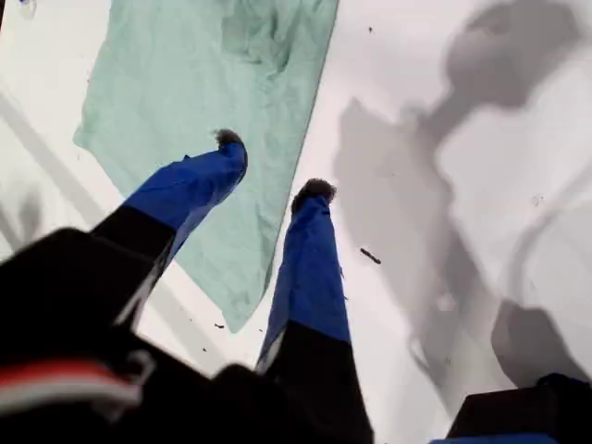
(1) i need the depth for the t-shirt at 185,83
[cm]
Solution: 35.1 centimeters
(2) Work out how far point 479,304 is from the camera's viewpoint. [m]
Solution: 0.247 meters
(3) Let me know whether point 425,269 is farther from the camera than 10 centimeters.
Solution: yes
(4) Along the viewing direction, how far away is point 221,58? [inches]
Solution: 12.8 inches
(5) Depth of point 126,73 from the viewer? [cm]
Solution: 39.3 centimeters
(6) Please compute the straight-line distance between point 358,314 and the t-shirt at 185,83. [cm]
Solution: 21.7 centimeters
